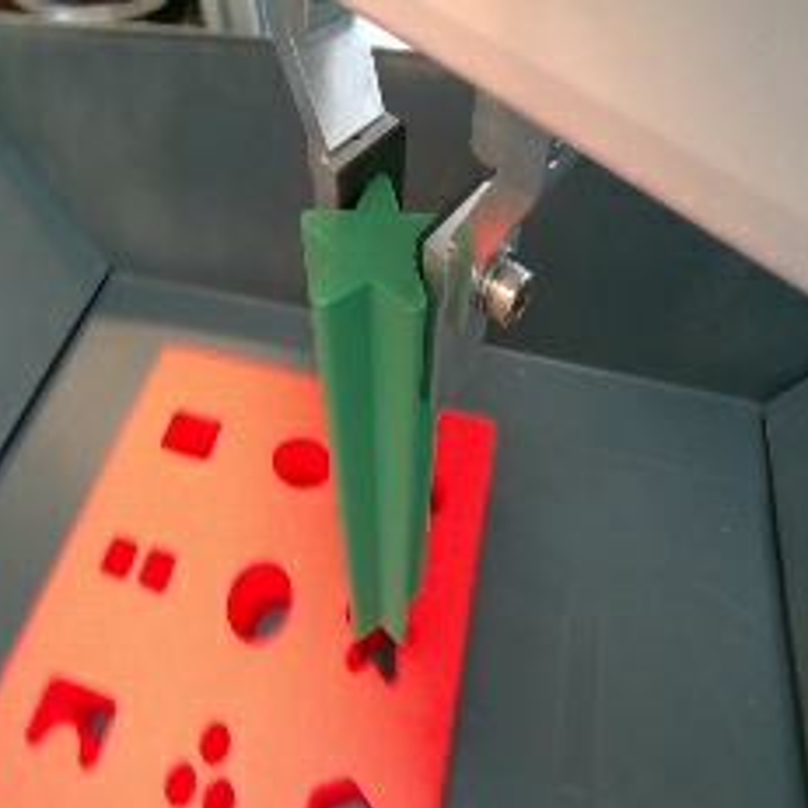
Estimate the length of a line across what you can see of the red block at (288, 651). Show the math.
Physical size ~ 23.0 cm
Edges: (39, 596), (456, 688)
Apparent size = sqrt((456 - 39)**2 + (688 - 596)**2) = 427 px
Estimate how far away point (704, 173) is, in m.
0.06
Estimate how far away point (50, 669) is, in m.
0.28
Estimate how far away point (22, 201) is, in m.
0.45
